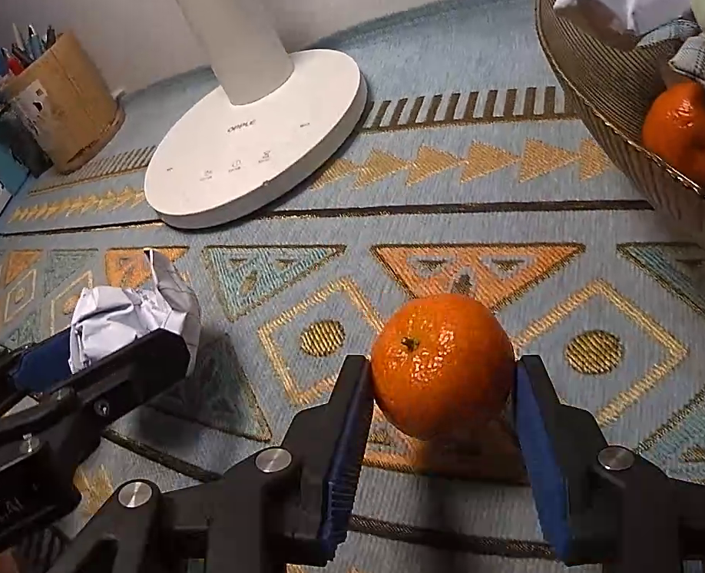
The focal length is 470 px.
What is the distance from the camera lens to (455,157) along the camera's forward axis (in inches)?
8.37

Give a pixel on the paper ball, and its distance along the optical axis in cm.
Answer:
(133, 310), 15.9 cm

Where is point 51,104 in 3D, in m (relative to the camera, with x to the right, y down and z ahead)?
(-0.294, -0.158, 0.358)

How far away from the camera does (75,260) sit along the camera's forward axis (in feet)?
1.00

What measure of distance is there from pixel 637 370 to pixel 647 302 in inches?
1.02

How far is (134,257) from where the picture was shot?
0.894 feet

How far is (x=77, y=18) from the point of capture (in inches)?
14.41

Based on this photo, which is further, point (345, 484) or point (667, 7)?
point (667, 7)

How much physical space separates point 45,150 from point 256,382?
39.6 centimetres

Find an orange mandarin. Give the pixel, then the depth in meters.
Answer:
(441, 372), 0.108 meters

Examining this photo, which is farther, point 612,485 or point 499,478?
point 499,478

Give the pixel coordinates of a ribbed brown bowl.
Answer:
[594,87]

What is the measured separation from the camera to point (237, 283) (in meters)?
0.22

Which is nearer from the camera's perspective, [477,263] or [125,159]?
[477,263]

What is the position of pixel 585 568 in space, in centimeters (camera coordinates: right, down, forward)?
(6.0, 8.1, 10.3)

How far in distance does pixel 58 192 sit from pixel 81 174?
0.111 feet

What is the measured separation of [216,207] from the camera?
0.23 metres

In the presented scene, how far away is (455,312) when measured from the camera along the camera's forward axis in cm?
11.5

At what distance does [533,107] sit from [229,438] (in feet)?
0.68

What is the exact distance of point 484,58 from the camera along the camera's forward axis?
0.830 feet
